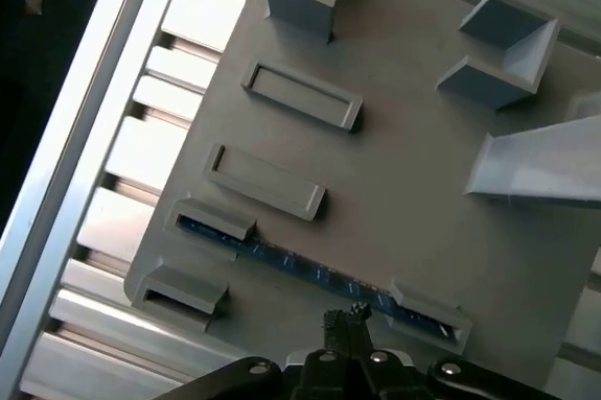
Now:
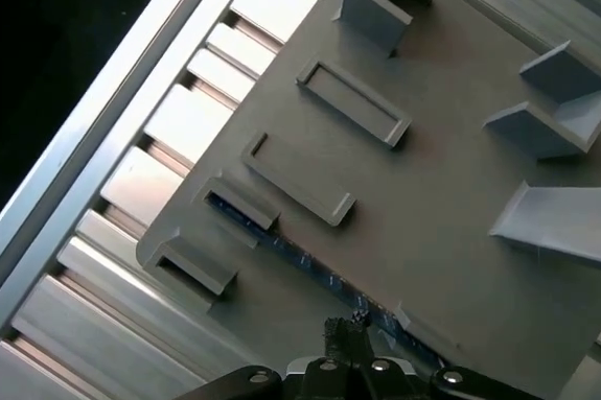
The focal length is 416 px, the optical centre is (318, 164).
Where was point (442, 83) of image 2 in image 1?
[386, 55]
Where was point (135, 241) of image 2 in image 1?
[122, 280]
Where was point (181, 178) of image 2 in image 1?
[153, 207]
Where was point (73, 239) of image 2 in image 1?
[61, 292]
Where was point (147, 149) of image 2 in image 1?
[114, 187]
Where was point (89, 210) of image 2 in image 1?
[70, 260]
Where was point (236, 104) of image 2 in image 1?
[189, 123]
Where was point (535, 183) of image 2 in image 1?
[498, 133]
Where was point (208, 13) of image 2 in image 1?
[142, 38]
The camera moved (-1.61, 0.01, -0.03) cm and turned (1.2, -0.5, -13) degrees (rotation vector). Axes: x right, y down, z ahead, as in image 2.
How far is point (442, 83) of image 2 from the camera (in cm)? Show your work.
In image 1: (386, 55)
Lens distortion: small
With the camera's turn undone = (386, 55) rotated by (-1.2, 0.5, 13) degrees = (411, 82)
Parallax in x = 411 - 442 = -31 px
Pixels from centre = 411 - 318 = 93 px
Depth = (focal length · move right - pixels from centre · move ahead) / parallax = (416 · (-1.61) - 93 · (-0.03)) / (-31) = (-669.76 - (-2.79)) / (-31) = -666.97 / (-31) = 21.5 cm
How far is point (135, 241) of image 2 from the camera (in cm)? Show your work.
In image 1: (122, 280)
Lens distortion: small
With the camera's turn undone = (122, 280) rotated by (-1.2, 0.5, 13) degrees = (103, 242)
Parallax in x = 103 - 135 = -32 px
Pixels from centre = 103 - 318 = -215 px
Depth = (focal length · move right - pixels from centre · move ahead) / parallax = (416 · (-1.61) - (-215) · (-0.03)) / (-32) = (-669.76 - 6.45) / (-32) = -676.21 / (-32) = 21.1 cm
